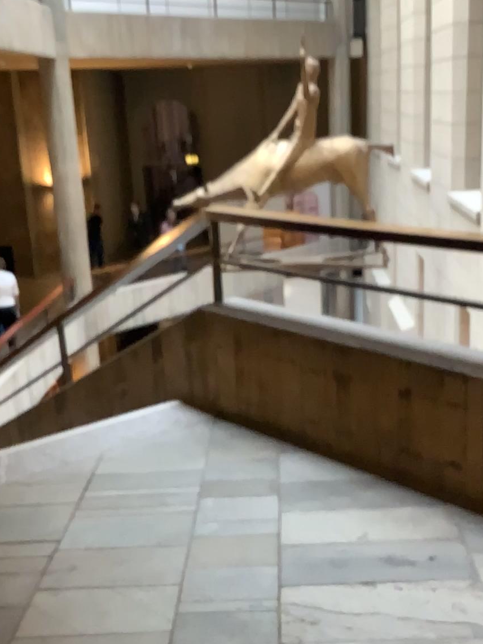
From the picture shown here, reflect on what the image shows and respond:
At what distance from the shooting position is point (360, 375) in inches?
137

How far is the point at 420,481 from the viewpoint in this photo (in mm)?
3316

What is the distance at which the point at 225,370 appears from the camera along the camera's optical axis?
4174 millimetres

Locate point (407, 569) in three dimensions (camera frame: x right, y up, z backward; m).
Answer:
(0.51, -0.76, -2.78)

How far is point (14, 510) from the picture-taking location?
3436 mm

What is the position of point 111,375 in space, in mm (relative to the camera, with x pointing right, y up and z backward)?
(-697, -286, -4902)

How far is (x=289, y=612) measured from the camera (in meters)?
2.61

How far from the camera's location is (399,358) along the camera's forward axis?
331cm

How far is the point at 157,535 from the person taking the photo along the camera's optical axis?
3.14 meters

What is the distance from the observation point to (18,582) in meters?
2.89

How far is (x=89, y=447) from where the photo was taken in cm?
406

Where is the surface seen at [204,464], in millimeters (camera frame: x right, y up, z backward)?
(-153, -588, -3760)
